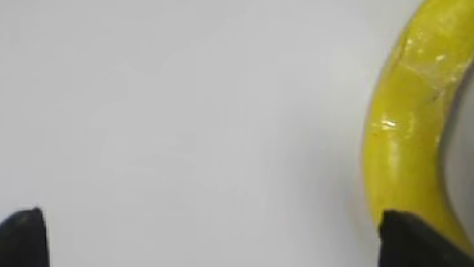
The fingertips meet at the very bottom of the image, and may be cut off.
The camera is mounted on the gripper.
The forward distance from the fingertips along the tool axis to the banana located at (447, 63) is 142 mm.
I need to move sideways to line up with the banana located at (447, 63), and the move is 97 mm to the right.
